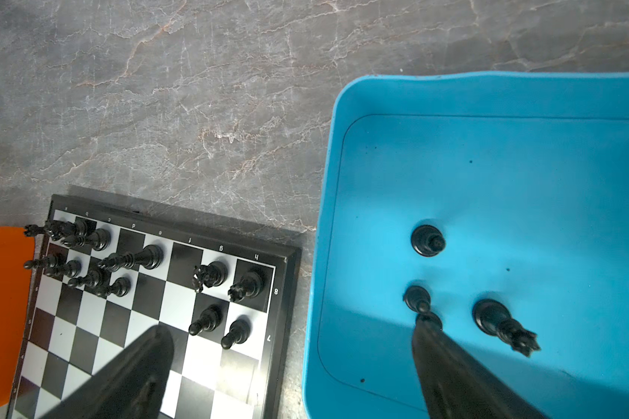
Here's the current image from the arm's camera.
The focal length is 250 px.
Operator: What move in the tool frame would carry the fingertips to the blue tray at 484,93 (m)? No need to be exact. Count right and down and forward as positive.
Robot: 0.11, -0.07, 0.08
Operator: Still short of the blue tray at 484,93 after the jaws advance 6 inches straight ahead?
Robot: no
